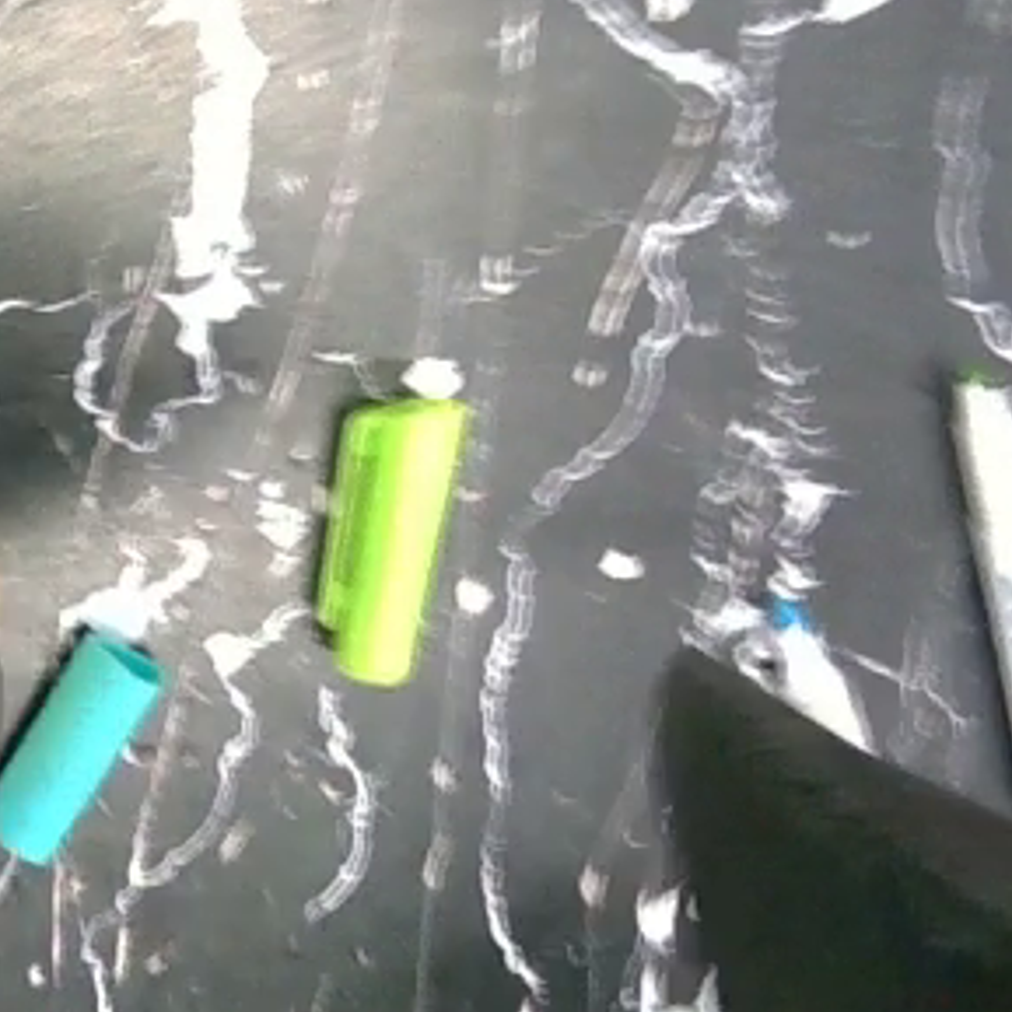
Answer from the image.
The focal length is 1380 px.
To centre the teal pen cap at (110,684), which direction would be productive to pan, right or left?
1) left
2) right
1) left

If this image were split down the middle into two tiles, which tile would lack the teal pen cap at (110,684), left or right?
1) right
2) left
1) right

